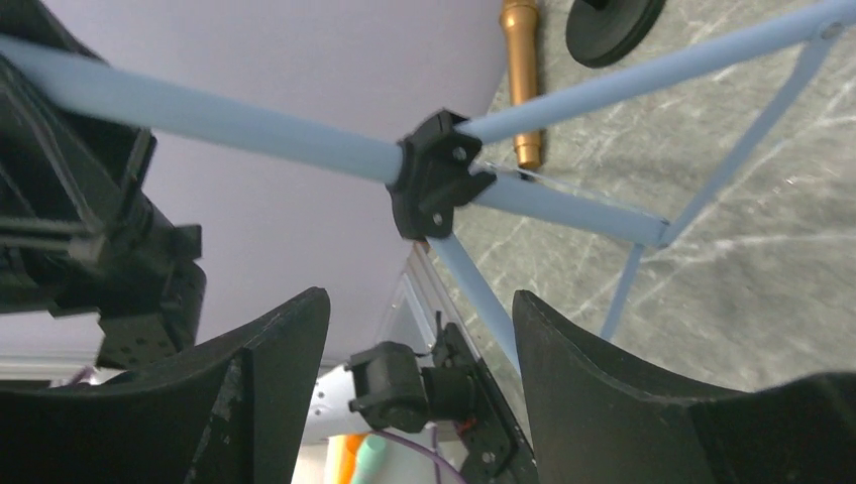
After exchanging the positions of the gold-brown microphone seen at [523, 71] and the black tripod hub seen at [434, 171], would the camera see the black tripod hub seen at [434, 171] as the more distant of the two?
yes

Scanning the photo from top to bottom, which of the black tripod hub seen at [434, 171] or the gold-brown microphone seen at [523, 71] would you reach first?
the gold-brown microphone

